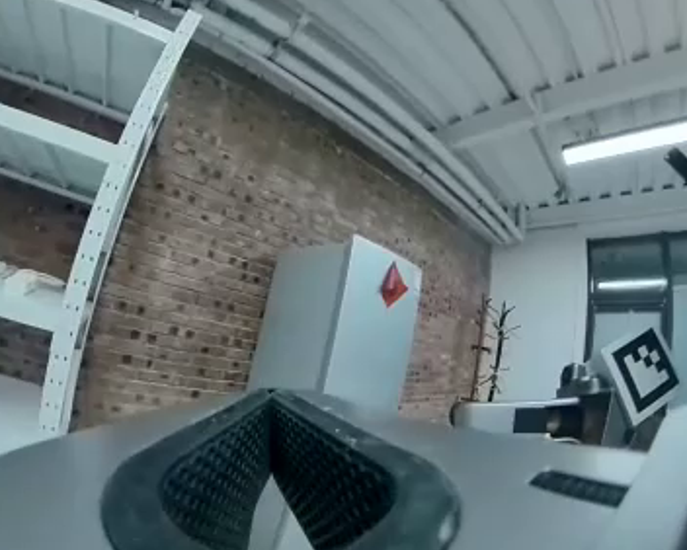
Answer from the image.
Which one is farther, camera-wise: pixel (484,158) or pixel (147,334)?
pixel (484,158)

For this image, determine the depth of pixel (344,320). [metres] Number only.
1.12

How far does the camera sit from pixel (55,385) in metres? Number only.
0.44

